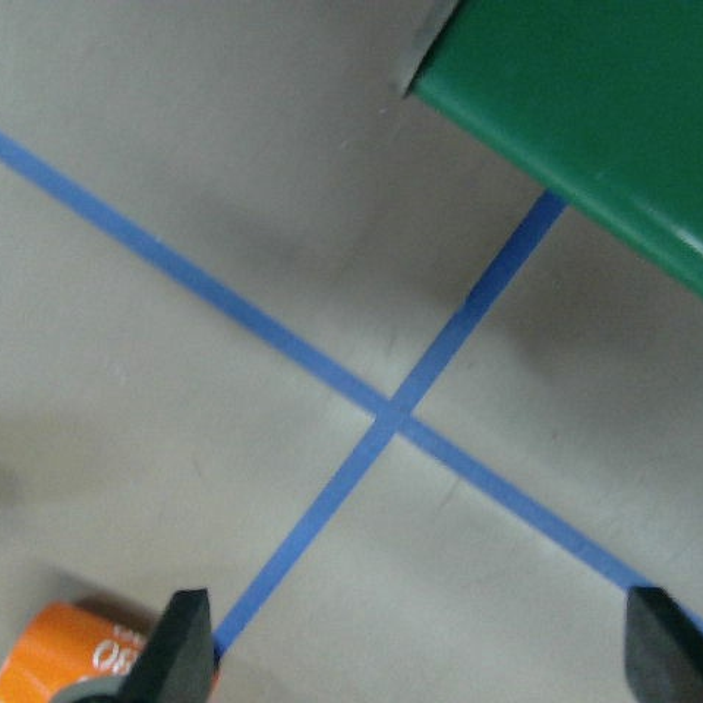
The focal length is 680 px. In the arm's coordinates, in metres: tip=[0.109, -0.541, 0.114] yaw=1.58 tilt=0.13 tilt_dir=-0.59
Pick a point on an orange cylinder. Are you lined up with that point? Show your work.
Orange cylinder: pixel (69, 645)
Spot straight below the gripper: (420, 434)
Offset right in the image ≈ -0.141 m
Offset up in the image ≈ -0.082 m
Image right, in the arm's axes = (cos(yaw), sin(yaw)) = (cos(1.58), sin(1.58)) = (-0.009, 1.000)
Image up, in the arm's axes = (-sin(yaw), cos(yaw)) = (-1.000, -0.009)
Move = offset right × image right + offset up × image up = -0.141 × (-0.009, 1.000) + (-0.082) × (-1.000, -0.009) = (0.083, -0.140) m
Target = tip + move = (0.109, -0.541) + (0.083, -0.140) = (0.192, -0.681) m
Distance to move = √(0.083² + (-0.140)²) = 0.163 m
Lined up (within 0.02 m)? 0.163 ≥ 0.02, so no
